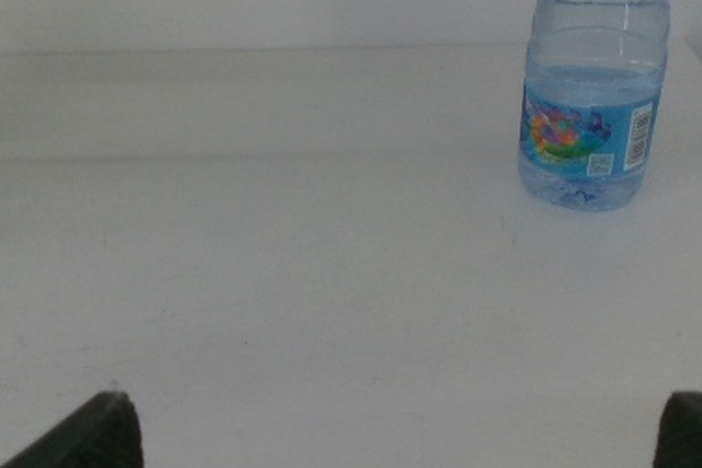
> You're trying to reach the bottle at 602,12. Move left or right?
Right
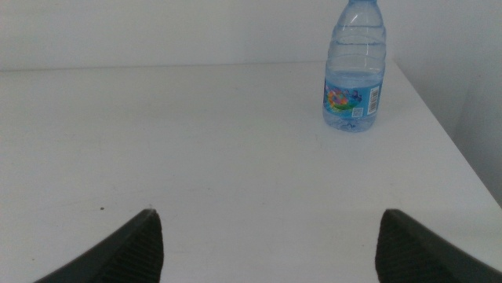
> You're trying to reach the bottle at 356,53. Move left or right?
Right
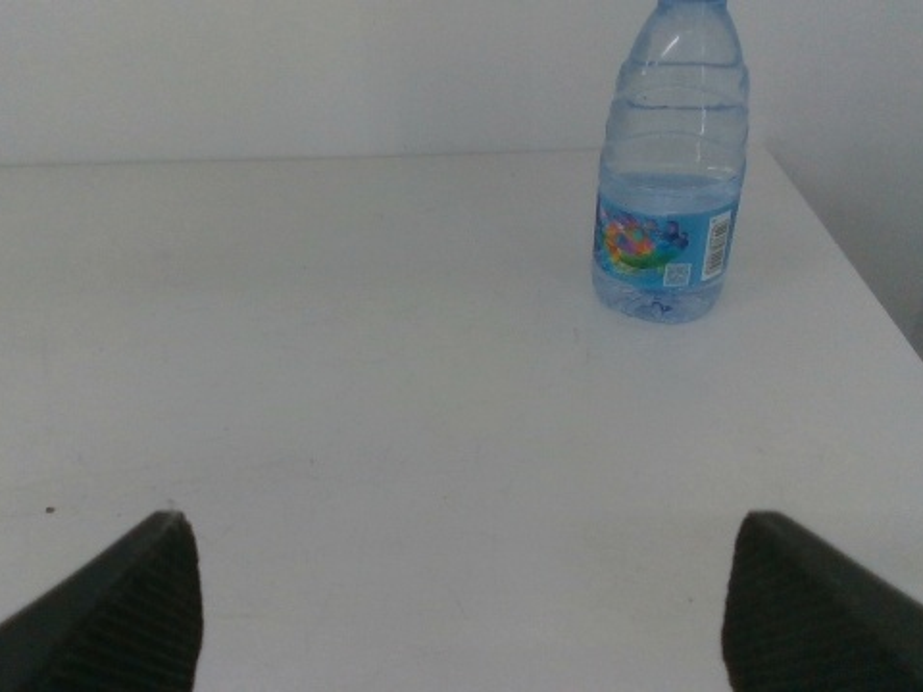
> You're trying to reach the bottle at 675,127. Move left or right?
Right
